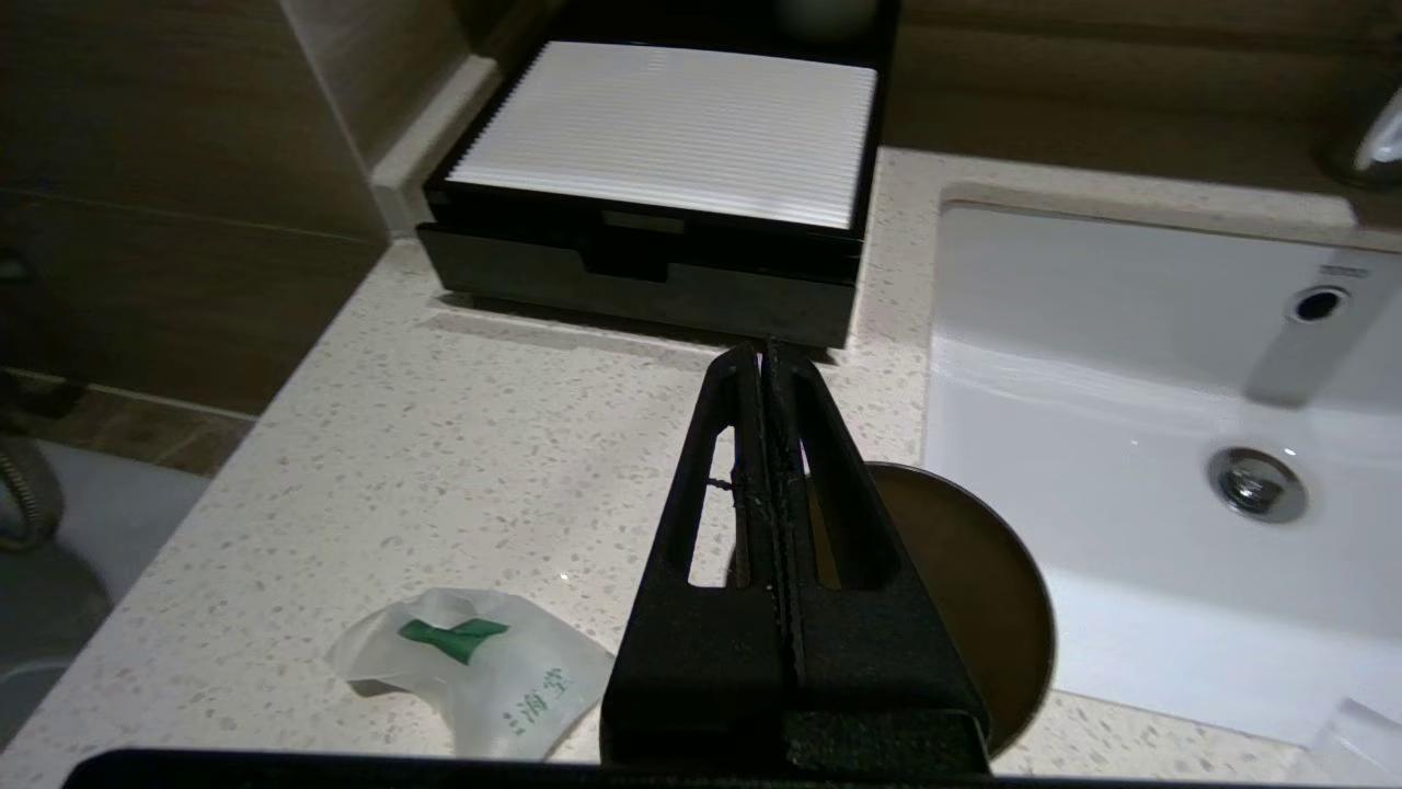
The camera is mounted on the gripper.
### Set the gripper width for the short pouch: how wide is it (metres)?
I'd put it at 0.050m.

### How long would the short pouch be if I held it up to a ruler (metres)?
I'd put the short pouch at 0.081m.

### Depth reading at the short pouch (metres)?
The camera is 0.246m from the short pouch.

